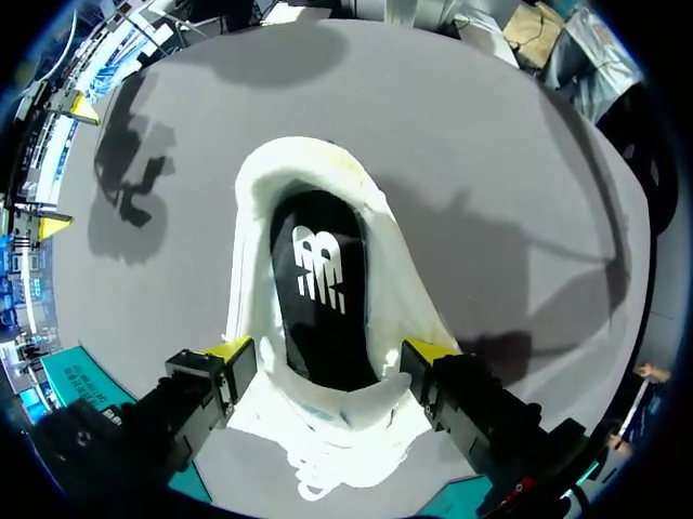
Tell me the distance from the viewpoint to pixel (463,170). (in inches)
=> The depth is 7.0 inches.
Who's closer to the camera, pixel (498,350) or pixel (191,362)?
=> Pixel (191,362), by the look of it.
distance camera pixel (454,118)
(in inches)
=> It's roughly 6.9 inches from the lens.
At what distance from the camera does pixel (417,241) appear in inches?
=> It's roughly 7.2 inches from the lens.
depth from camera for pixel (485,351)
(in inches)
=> Maybe 7.1 inches.
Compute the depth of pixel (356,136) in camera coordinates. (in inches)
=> 7.2 inches.
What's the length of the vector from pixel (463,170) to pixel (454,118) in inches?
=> Straight line: 2.3 inches.
